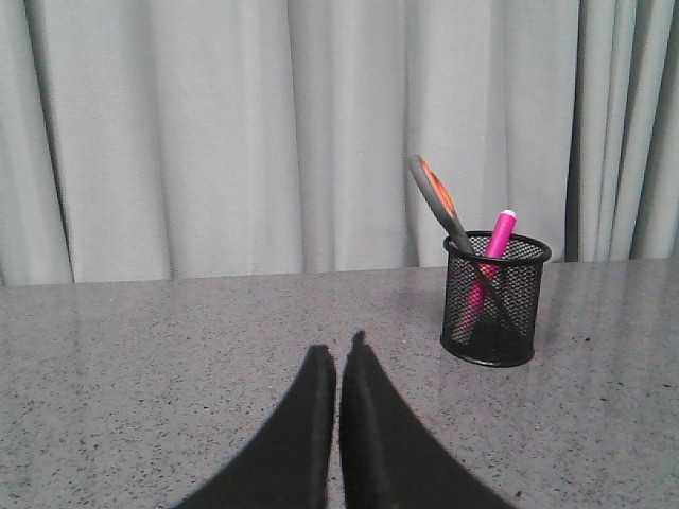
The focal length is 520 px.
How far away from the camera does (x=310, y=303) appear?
1.842 feet

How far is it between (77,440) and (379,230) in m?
0.413

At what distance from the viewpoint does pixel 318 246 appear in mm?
673

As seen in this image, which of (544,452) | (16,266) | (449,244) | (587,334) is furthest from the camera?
(16,266)

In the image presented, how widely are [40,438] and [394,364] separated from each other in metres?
0.261

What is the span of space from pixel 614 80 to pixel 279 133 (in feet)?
1.443

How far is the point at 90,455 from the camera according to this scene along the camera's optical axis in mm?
328

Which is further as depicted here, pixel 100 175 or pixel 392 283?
pixel 392 283

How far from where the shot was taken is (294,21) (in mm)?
595

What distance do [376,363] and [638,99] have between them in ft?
2.450

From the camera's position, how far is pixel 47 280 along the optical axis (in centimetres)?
59.7

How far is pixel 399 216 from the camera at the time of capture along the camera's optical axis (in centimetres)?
67.3

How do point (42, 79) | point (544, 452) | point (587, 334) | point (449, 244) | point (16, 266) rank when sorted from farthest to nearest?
1. point (16, 266)
2. point (42, 79)
3. point (587, 334)
4. point (449, 244)
5. point (544, 452)

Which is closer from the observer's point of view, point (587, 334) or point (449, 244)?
point (449, 244)

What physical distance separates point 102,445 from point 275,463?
0.321m

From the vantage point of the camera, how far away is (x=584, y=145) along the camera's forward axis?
709mm

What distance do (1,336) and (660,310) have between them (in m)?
0.653

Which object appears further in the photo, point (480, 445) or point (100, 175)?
point (100, 175)

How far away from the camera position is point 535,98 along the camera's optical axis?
2.256ft

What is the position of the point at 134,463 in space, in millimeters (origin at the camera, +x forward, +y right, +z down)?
(321, -125, 140)

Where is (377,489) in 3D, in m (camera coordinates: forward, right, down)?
(0.064, 0.005, 0.031)

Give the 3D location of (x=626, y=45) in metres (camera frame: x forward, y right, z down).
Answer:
(0.671, 0.363, -0.239)

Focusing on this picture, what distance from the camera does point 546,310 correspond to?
560mm
